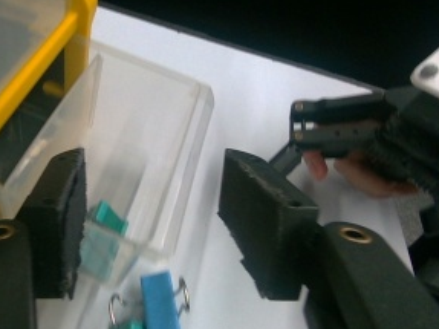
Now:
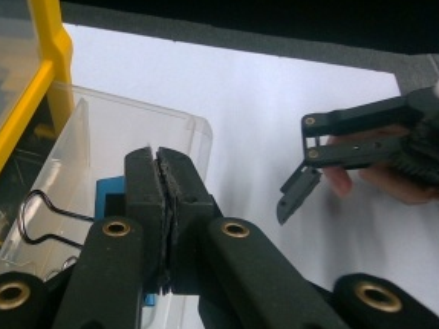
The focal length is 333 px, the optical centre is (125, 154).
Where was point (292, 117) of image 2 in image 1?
[279, 113]
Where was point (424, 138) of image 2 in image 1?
[394, 129]
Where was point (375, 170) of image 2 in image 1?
[349, 162]
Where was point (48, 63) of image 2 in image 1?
[73, 15]
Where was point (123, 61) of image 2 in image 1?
[128, 43]
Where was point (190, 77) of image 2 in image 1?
[189, 66]
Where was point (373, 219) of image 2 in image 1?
[341, 211]
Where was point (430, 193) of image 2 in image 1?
[392, 186]
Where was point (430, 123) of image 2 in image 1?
[402, 115]
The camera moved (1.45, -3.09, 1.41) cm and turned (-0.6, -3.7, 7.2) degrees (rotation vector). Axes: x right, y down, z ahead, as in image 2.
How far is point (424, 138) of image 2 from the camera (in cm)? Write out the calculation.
Match in image 1: (394, 129)
Lens distortion: small
Without the rotation = (394, 129) rotated by (0.6, 3.7, -7.2) degrees = (426, 87)
Parallax in y = 87 − 138 = -51 px
Pixels from centre = 87 − 154 = -67 px
Depth = (focal length × move down − pixels from centre × move ahead) ÷ parallax = (333 × (-3.09) − (-67) × 1.41) ÷ (-51) = (-1028.97 − (-94.47)) ÷ (-51) = -934.5 ÷ (-51) = 18.3 cm
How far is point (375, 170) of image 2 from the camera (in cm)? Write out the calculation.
Match in image 1: (349, 162)
Lens distortion: small
Without the rotation = (349, 162) rotated by (0.6, 3.7, -7.2) degrees = (381, 128)
Parallax in y = 128 − 170 = -42 px
Pixels from centre = 128 − 154 = -26 px
Depth = (focal length × move down − pixels from centre × move ahead) ÷ parallax = (333 × (-3.09) − (-26) × 1.41) ÷ (-42) = (-1028.97 − (-36.66)) ÷ (-42) = -992.31 ÷ (-42) = 23.6 cm
